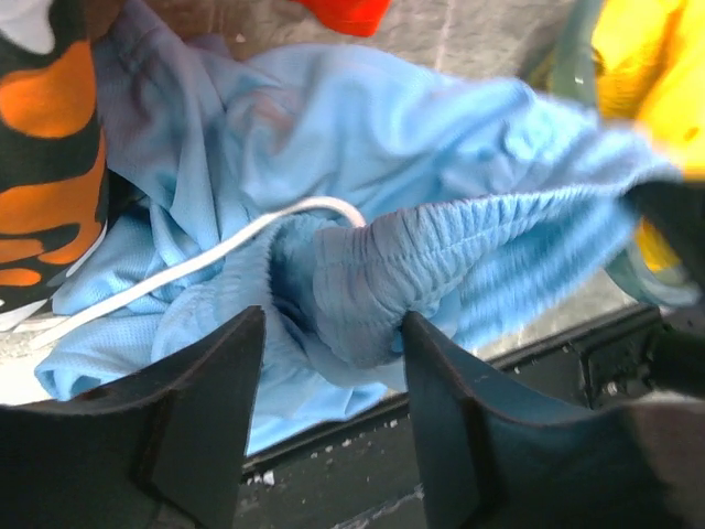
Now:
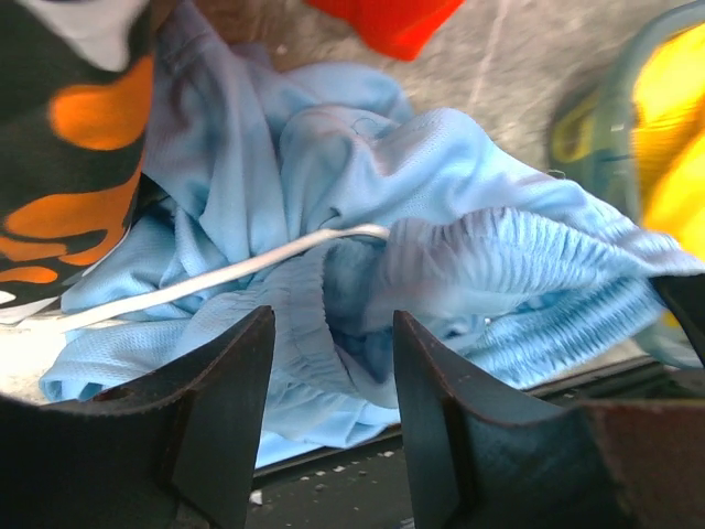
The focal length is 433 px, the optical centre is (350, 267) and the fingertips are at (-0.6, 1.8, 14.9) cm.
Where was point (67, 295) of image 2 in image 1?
[57, 299]
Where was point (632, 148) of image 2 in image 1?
[599, 98]
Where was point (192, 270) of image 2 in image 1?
[170, 261]
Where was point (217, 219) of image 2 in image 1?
[186, 208]
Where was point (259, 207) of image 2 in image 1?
[223, 192]
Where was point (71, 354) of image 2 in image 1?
[67, 352]
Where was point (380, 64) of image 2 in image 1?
[340, 42]
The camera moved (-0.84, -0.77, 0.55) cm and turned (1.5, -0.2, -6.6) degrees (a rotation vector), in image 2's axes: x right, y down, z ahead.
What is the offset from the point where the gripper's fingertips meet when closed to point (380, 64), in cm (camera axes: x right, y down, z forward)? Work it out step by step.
In image 1: (340, 42)
Lens distortion: small
With the camera's turn undone = (340, 42) rotated by (-1.5, 0.2, 6.6) degrees = (367, 57)
Disparity in x = 367 - 380 = -13 px
Pixels from centre = 367 - 350 = 17 px
Depth = (focal length * move right - pixels from centre * move ahead) / disparity = (433 * (-0.84) - 17 * 0.55) / (-13) = (-363.72 - 9.35) / (-13) = -373.07 / (-13) = 28.7 cm
Right of the camera = (x - centre x) * depth / focal length = (380 - 350) * 28.7 / 433 = 2.0 cm
Down from the camera = (y - centre y) * depth / focal length = (64 - 267) * 28.7 / 433 = -13.5 cm
From the fingertips = (right, down, depth) - fingertips = (2.0, -13.5, 28.7) - (-0.6, 1.8, 14.9) = (2.6, -15.3, 13.8) cm
Would closing now pinch that exact spot? no
